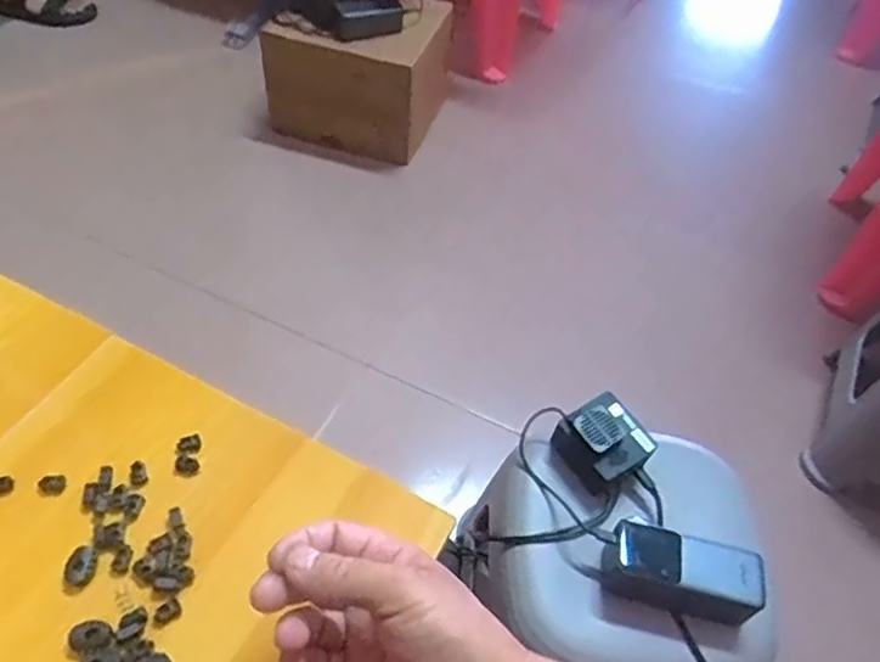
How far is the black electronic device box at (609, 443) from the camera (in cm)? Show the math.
Opposite edges: (576, 409), (630, 474)
Physical size: about 8.6 cm
Apparent size = sqrt((630 - 576)^2 + (474 - 409)^2) = 85 px
Focal length: about 690 px
Depth = focal length * physical size / apparent size = 690 * 8.6 / 85 = 69.8 cm
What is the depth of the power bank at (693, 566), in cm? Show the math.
Opposite edges: (602, 552), (765, 595)
Physical size: about 15.4 cm
Apparent size = sqrt((765 - 602)^2 + (595 - 552)^2) = 169 px
Depth = focal length * physical size / apparent size = 690 * 15.4 / 169 = 62.9 cm
